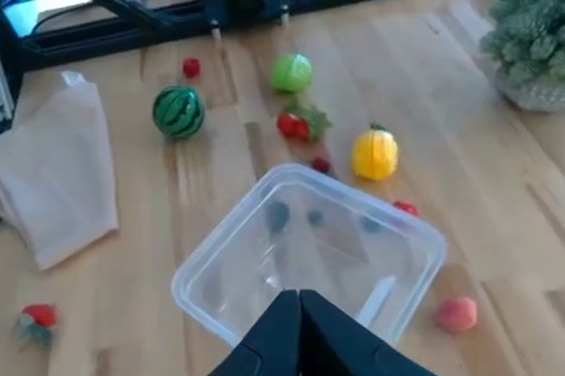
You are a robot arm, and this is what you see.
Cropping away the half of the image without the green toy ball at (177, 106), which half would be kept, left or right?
Left
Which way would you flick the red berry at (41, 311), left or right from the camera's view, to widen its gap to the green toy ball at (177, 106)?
Left
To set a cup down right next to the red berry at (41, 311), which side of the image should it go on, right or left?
Left
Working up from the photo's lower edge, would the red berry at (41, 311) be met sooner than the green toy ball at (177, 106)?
Yes
